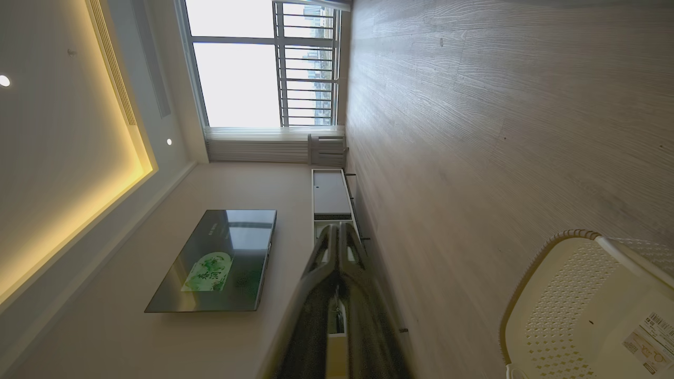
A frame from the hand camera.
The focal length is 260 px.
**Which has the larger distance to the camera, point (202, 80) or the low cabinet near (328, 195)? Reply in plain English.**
Between point (202, 80) and the low cabinet near (328, 195), the object deeper in the scene is point (202, 80).

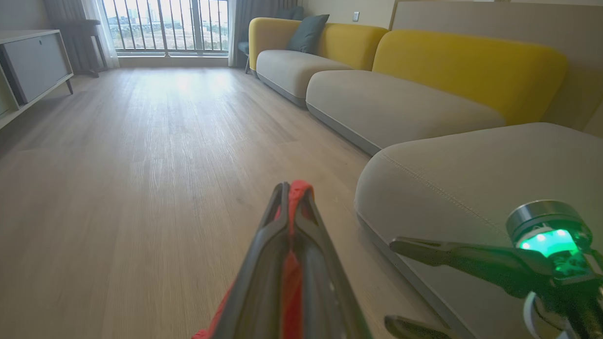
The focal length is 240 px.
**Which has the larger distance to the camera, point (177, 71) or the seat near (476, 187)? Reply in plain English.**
Between point (177, 71) and the seat near (476, 187), the object deeper in the scene is point (177, 71).

